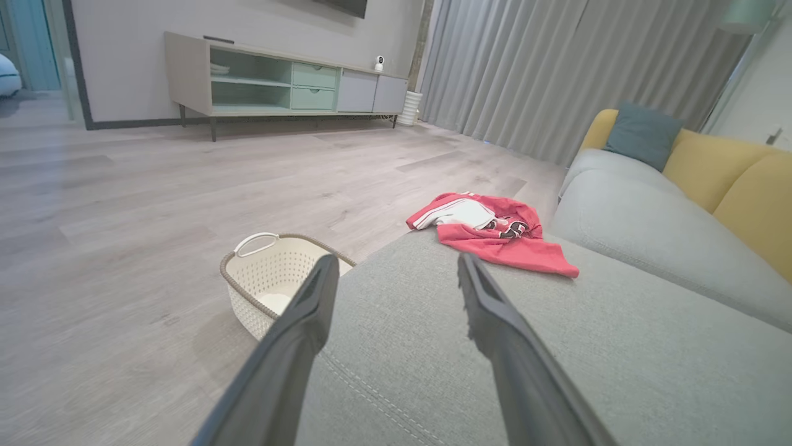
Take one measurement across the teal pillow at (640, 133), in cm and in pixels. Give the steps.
Actual span ≈ 43.8 cm
Endpoints: (615, 124), (672, 146)
Span in the image = √((672 − 615)² + (146 − 124)²) = 61 px
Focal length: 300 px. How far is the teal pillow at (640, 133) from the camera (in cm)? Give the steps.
Distance from the camera = focal length × actual span / span in the image = 300 × 43.8 / 61 = 215.4 cm
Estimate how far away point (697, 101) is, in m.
2.75
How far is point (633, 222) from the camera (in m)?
0.77
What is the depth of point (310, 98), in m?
2.14
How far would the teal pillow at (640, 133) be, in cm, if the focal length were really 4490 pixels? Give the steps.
Distance from the camera = focal length × actual span / span in the image = 4490 × 43.8 / 61 = 3224.0 cm
